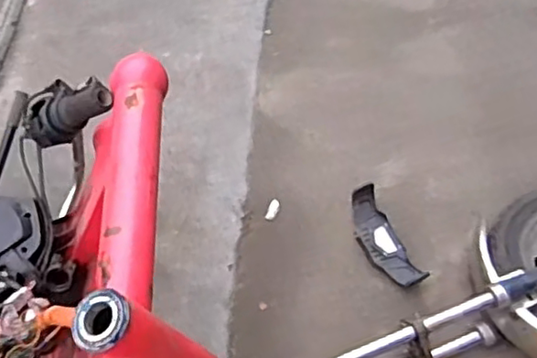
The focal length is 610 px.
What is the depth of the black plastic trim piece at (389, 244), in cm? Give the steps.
Endpoints: (352, 192), (411, 287)
True size ~ 26.0 cm
Apparent size = sqrt((411 - 352)**2 + (287 - 192)**2) = 112 px
Depth = focal length * true size / apparent size = 610 * 26.0 / 112 = 141.6 cm
